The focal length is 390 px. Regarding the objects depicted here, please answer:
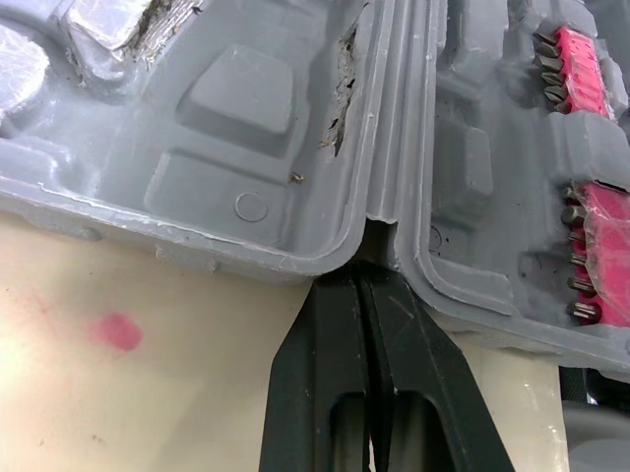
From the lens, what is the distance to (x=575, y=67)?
0.141 m

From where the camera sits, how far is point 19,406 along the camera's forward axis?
80 mm

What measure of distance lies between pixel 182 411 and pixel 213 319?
22 mm

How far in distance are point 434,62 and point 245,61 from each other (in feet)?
0.174

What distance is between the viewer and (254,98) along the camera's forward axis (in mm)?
107

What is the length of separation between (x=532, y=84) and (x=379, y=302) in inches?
4.81

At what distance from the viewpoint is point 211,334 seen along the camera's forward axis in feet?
0.309

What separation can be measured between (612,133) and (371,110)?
0.292 feet

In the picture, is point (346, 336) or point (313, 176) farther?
point (313, 176)

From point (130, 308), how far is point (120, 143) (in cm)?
4.0

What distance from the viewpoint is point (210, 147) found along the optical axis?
0.102 m

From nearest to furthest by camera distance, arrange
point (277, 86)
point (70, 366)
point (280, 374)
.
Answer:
point (280, 374)
point (70, 366)
point (277, 86)

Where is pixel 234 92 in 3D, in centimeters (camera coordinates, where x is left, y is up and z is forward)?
(2.3, 3.9, 10.5)

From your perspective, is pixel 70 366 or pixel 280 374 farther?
pixel 70 366

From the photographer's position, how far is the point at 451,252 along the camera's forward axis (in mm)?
112

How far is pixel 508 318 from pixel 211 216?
0.072 meters

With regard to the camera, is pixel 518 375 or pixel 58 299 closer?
pixel 58 299

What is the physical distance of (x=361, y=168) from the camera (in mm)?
85

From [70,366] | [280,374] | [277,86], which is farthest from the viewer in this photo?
[277,86]

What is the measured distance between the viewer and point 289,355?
0.209 ft

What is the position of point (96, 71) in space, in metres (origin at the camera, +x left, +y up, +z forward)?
(0.054, 0.039, 0.093)

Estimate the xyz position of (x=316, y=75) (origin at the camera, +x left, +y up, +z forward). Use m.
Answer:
(0.001, 0.050, 0.121)

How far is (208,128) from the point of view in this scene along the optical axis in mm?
102
